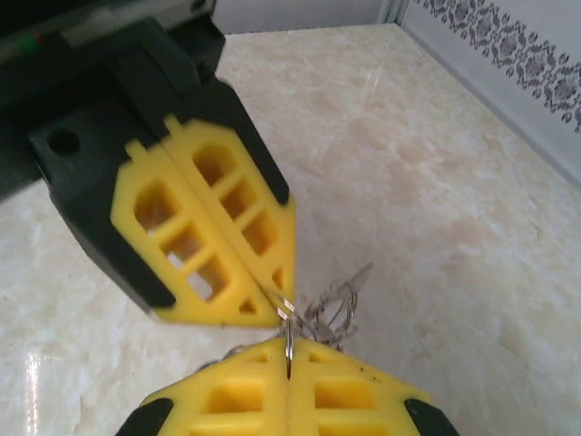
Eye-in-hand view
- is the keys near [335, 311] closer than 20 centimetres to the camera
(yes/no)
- no
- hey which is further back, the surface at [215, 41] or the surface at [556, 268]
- the surface at [556, 268]
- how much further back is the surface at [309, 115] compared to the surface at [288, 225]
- 41.5 centimetres
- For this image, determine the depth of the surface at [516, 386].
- 32.2 centimetres
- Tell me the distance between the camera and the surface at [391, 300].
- 35.9 centimetres
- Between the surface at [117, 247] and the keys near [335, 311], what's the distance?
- 28.7 centimetres
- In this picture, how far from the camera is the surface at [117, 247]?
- 8.2 centimetres
